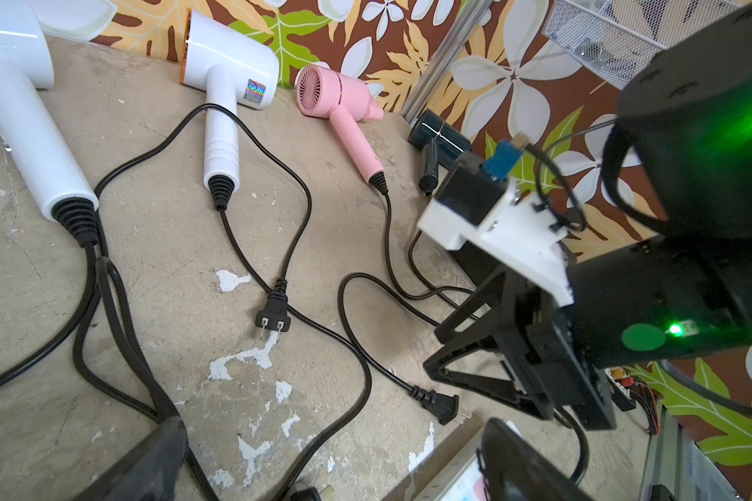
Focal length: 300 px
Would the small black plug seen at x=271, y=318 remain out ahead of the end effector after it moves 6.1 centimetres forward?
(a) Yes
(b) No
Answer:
a
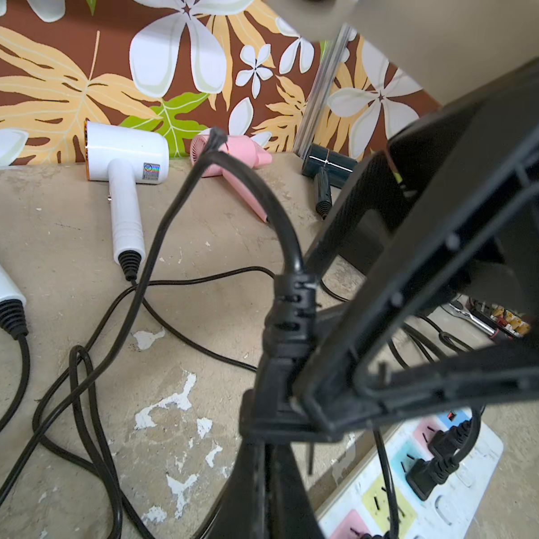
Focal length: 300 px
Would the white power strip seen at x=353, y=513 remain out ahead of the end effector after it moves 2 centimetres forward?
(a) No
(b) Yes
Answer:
b
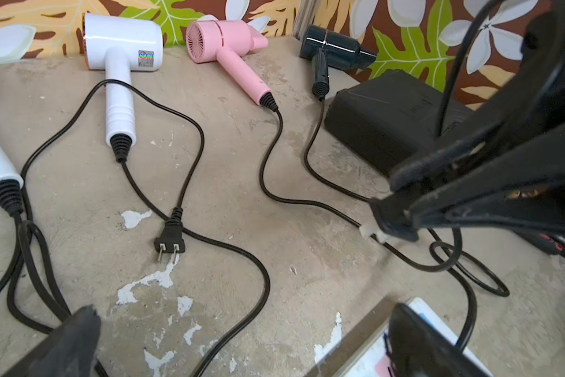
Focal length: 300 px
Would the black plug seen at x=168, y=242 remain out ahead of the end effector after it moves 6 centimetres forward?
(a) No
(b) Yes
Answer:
b
